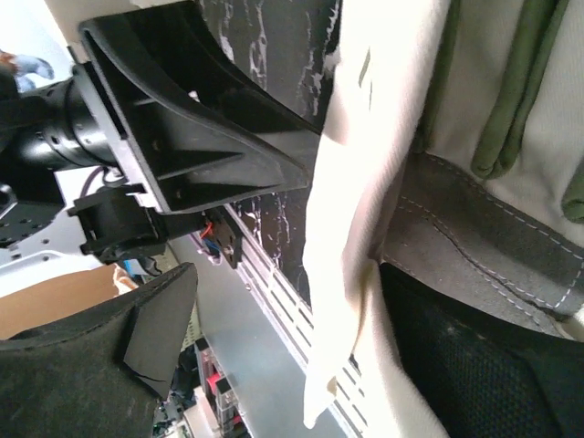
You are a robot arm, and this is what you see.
depth from camera for the surface at (336, 416)
(Unit: millimeters)
approx. 350 millimetres
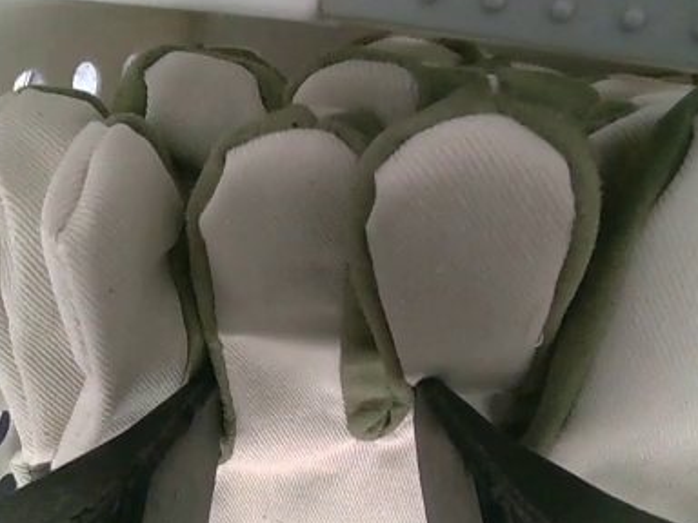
depth from camera for the surface at (320, 11)
(Unit: millimeters)
approx. 76 millimetres
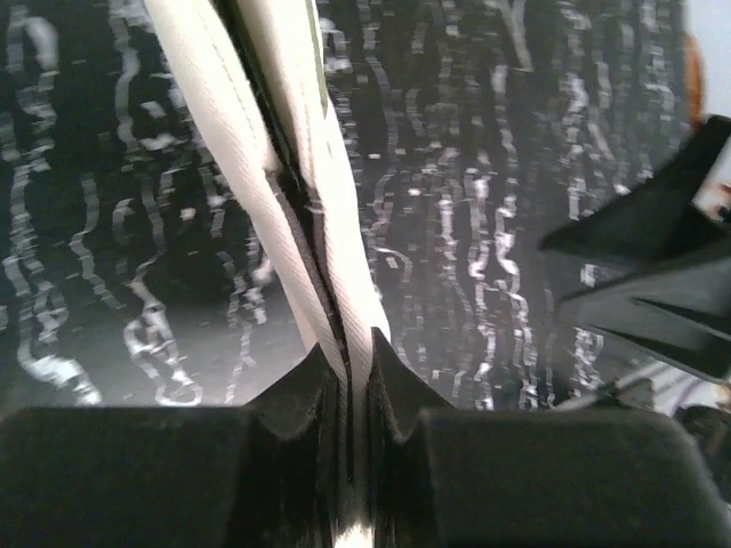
depth from camera for the surface at (150, 336)
(Unit: millimeters)
approx. 289 millimetres
